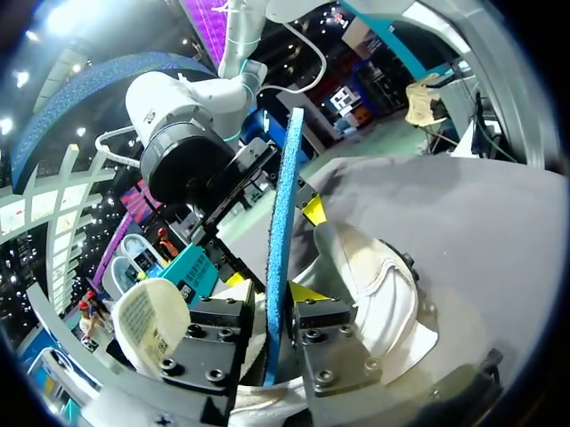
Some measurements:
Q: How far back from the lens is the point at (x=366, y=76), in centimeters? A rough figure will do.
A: approx. 356 centimeters
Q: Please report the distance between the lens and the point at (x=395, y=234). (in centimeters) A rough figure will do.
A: approx. 20 centimeters
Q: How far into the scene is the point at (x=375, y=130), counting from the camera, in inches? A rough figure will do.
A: approx. 146 inches
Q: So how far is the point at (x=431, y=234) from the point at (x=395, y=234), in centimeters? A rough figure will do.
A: approx. 5 centimeters
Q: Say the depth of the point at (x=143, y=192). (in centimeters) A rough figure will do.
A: approx. 538 centimeters
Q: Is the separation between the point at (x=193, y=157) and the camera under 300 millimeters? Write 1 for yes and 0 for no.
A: 1
